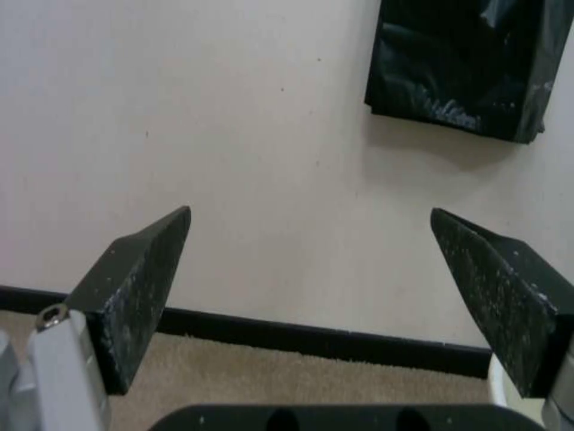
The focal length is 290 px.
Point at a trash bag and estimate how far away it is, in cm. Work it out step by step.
Position in the image: (469, 64)
Edges: (374, 41), (556, 73)
Size in the image = √((556 − 374)² + (73 − 41)²) = 185 px
Real size ≈ 26.7 cm
Distance from the camera = focal length × real size / size in the image = 290 × 26.7 / 185 = 41.9 cm
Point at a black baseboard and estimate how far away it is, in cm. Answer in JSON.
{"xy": [308, 340], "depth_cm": 64.9}
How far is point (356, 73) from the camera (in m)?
0.487
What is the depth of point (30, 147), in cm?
59.5
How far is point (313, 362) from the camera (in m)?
0.638
